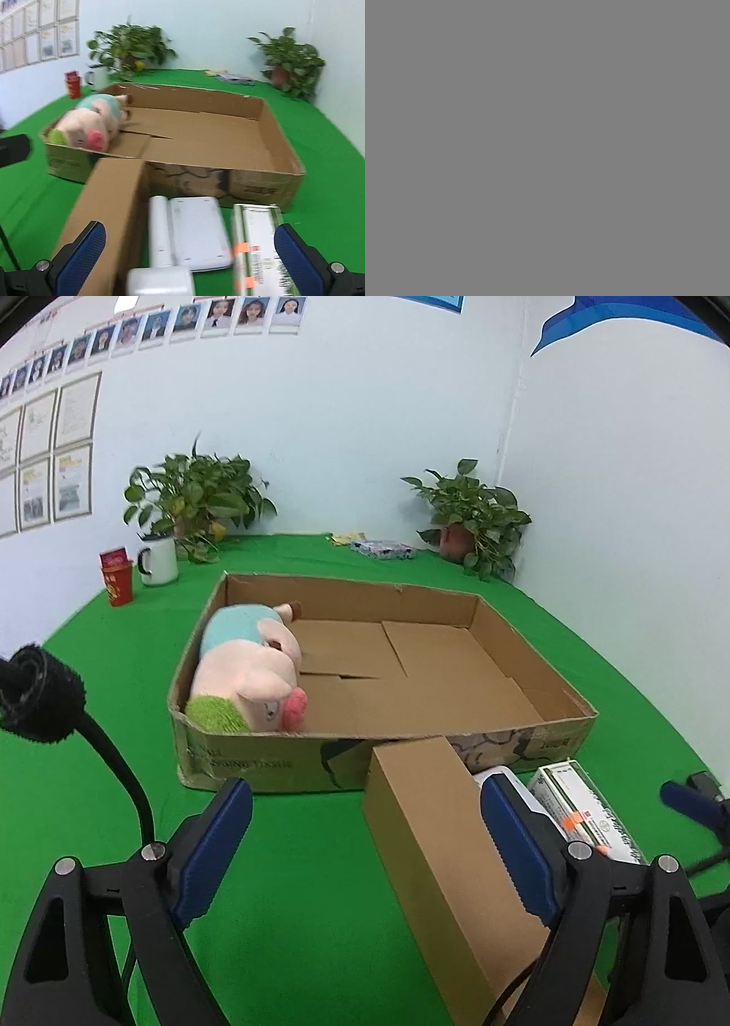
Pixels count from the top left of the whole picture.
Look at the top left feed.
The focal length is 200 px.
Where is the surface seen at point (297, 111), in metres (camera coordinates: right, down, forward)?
(0.476, -0.163, 0.726)

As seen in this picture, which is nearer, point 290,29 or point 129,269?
point 129,269

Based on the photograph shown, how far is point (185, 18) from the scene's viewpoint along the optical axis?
105.1 centimetres

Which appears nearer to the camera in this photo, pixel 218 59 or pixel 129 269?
pixel 129 269

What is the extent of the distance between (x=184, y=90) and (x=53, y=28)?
150.2 centimetres

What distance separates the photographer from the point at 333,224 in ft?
0.799

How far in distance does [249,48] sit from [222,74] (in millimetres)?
305

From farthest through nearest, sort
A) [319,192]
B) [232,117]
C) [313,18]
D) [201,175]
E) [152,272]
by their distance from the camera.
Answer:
1. [313,18]
2. [232,117]
3. [319,192]
4. [201,175]
5. [152,272]

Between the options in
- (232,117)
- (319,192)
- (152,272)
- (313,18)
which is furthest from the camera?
(313,18)

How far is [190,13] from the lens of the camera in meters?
1.028

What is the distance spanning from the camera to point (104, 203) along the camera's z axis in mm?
175

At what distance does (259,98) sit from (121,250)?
0.499 metres

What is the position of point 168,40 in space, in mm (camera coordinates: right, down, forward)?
(-95, -689, 1143)

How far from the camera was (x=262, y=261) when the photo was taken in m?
0.167

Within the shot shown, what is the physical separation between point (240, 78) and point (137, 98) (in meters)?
0.624

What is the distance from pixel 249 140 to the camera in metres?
0.440

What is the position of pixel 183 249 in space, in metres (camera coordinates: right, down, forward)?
(0.000, 0.108, 0.193)

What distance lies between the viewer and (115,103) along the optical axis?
0.378 metres

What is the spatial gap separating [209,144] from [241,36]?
0.972m

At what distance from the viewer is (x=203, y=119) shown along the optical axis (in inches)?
20.56

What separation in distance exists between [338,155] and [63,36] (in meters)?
1.828

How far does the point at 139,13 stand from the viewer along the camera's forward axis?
1067 mm

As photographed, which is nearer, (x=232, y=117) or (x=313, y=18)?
(x=232, y=117)
